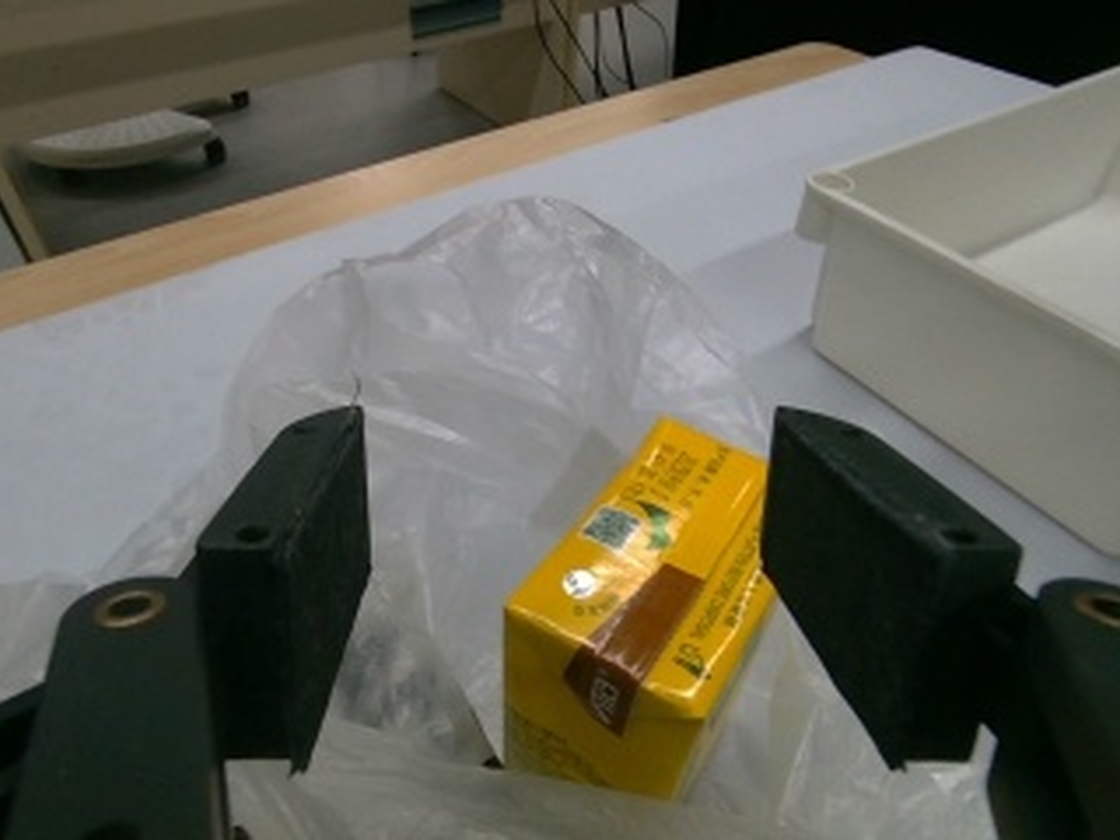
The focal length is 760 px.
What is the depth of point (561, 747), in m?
0.161
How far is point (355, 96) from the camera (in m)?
2.142
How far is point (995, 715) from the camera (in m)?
0.068
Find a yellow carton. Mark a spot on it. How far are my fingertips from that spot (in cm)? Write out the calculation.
Where the fingertips would meet: at (552, 470), depth ≈ 11.4 cm
Yellow carton: at (638, 607), depth ≈ 13.9 cm
Ahead = object depth - fingertip depth = 13.9 - 11.4 = 2.5 cm
Right of the fingertips ≈ 1.8 cm
Down from the fingertips ≈ 2.7 cm
Straight-line distance = √(ahead² + right² + down²) = √(2.5² + 1.8² + 2.7²) = 4.1 cm
